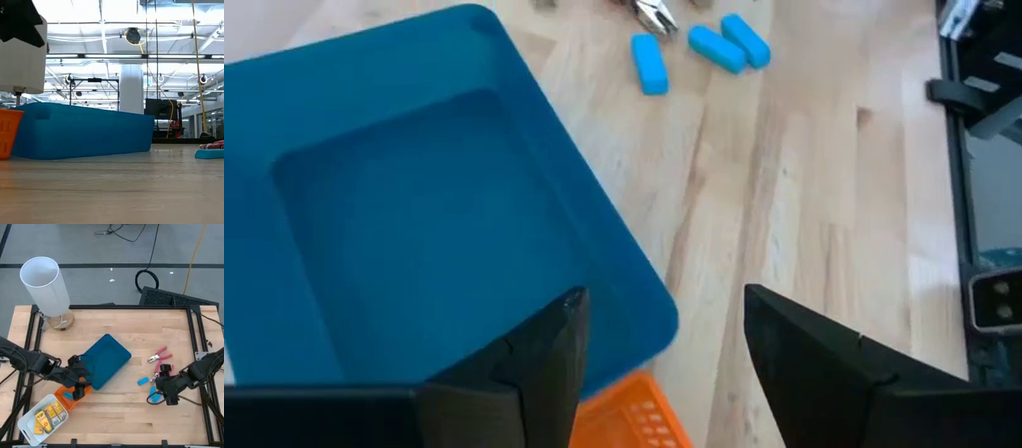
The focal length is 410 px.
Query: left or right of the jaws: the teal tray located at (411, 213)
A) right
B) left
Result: B
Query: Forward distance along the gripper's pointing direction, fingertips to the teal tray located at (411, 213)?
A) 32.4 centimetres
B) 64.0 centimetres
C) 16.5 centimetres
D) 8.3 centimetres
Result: C
